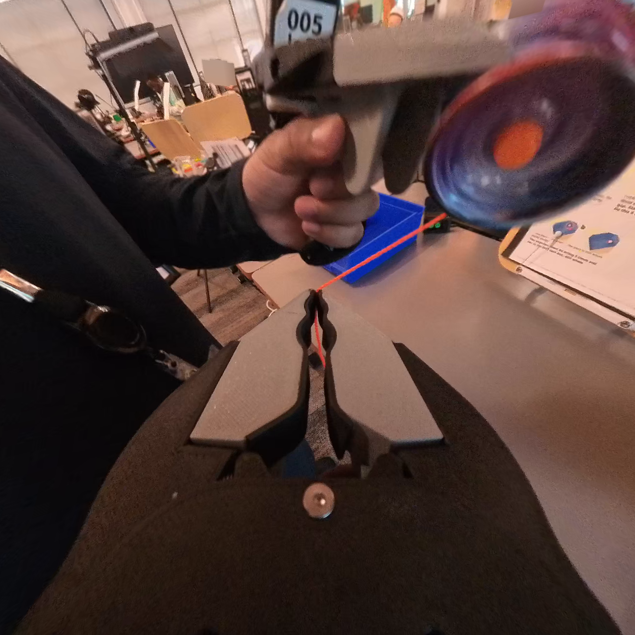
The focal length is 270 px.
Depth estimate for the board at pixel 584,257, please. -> Approximately 49.8 centimeters
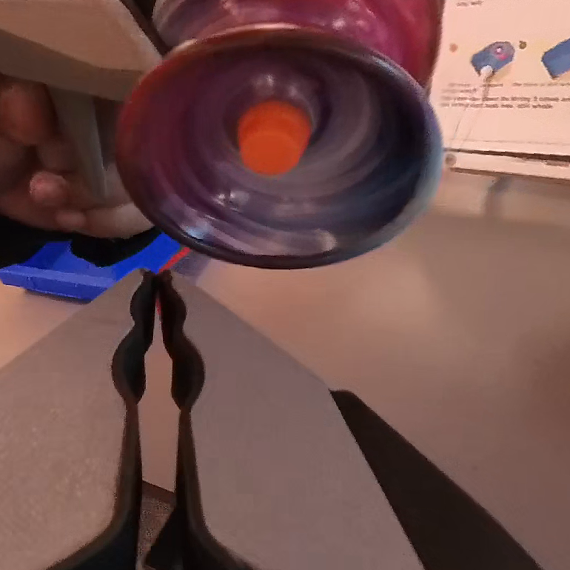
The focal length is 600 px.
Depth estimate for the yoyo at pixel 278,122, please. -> Approximately 10.9 centimeters
